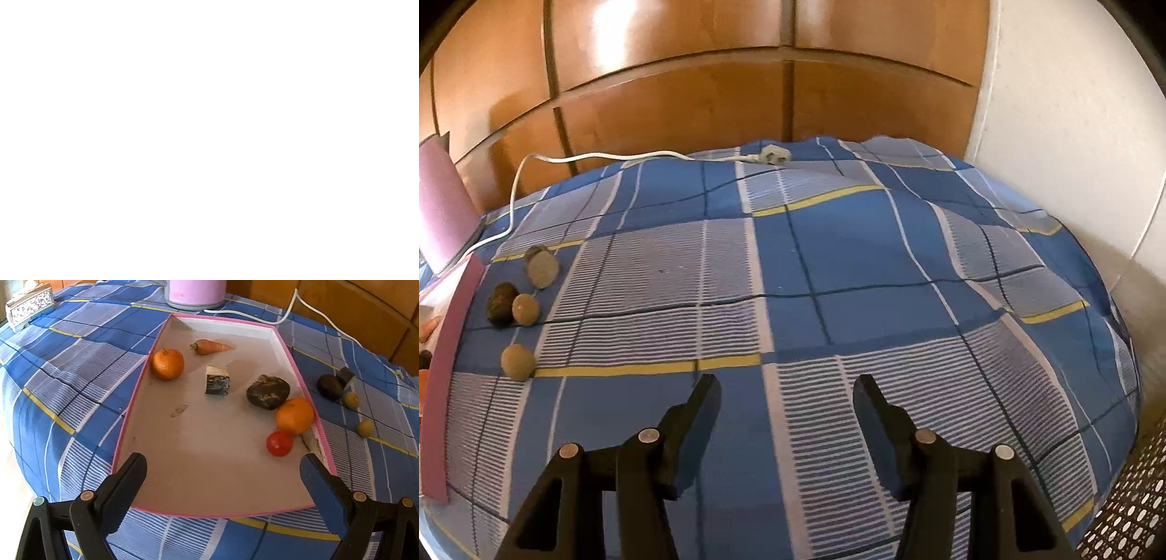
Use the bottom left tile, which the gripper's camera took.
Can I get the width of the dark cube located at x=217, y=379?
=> 0.025 meters
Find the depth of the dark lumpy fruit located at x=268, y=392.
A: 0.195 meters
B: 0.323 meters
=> A
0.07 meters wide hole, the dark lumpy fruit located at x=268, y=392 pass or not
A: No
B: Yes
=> B
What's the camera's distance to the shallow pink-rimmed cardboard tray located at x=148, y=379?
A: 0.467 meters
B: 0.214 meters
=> B
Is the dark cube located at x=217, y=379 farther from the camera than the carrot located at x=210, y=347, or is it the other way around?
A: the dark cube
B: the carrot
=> B
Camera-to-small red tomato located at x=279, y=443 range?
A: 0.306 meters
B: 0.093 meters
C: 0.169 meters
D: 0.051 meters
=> C
